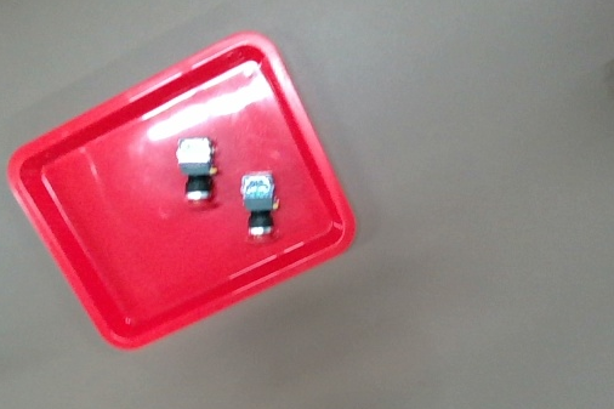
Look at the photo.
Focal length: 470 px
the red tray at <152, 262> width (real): 330 millimetres.
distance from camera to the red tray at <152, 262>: 571 millimetres.
